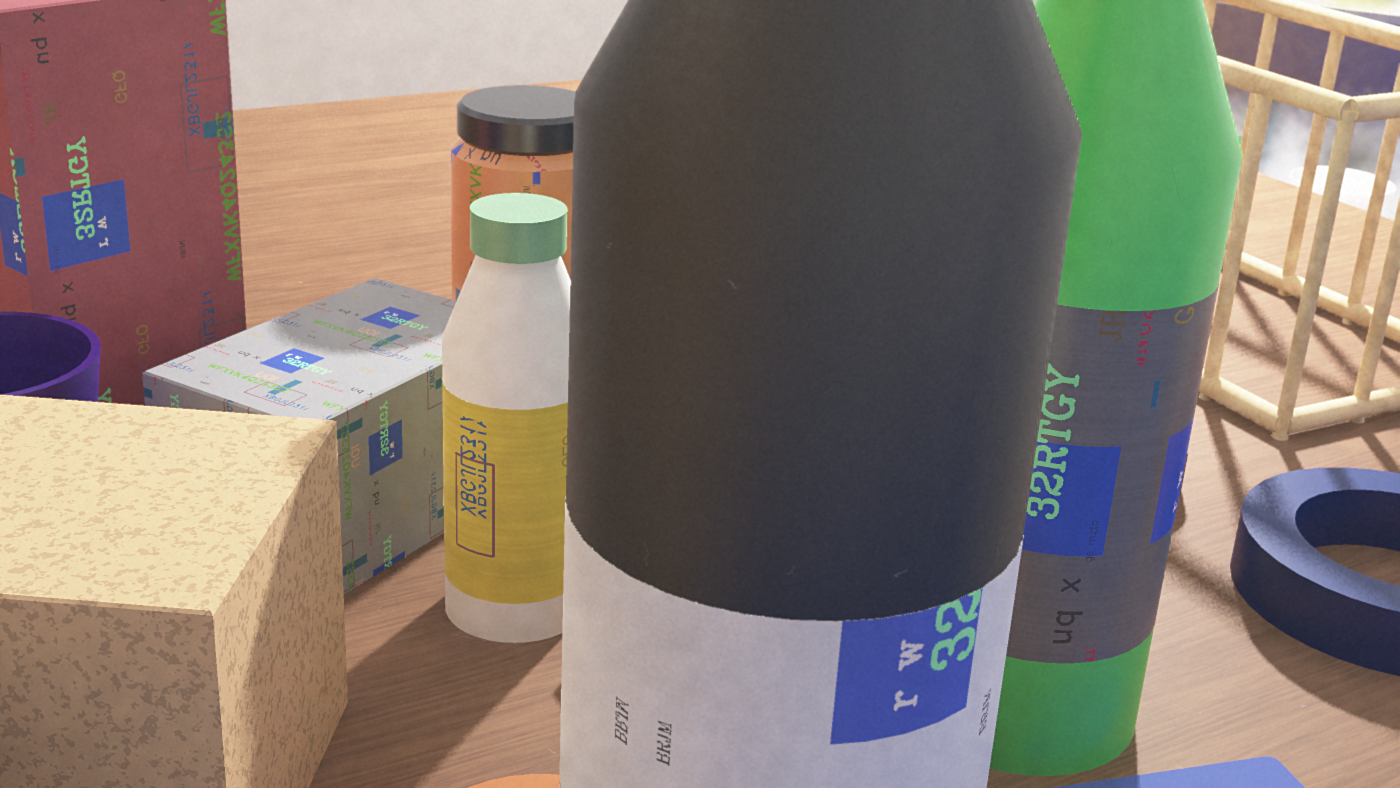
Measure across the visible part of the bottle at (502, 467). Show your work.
Physical size ≈ 14.8 cm
Edge pixels: (499, 641), (508, 193)
Size in pixels = √((508 − 499)² + (641 − 193)²) = 448 px
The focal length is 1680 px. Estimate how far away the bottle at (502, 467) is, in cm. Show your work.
Depth = focal length × physical size / size in pixels = 1680 × 14.8 / 448 = 55.5 cm
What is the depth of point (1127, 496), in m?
0.469
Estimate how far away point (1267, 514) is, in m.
0.618
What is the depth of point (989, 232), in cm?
26.4
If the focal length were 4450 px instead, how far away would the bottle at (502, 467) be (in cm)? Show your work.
Depth = focal length × physical size / size in pixels = 4450 × 14.8 / 448 = 147.0 cm
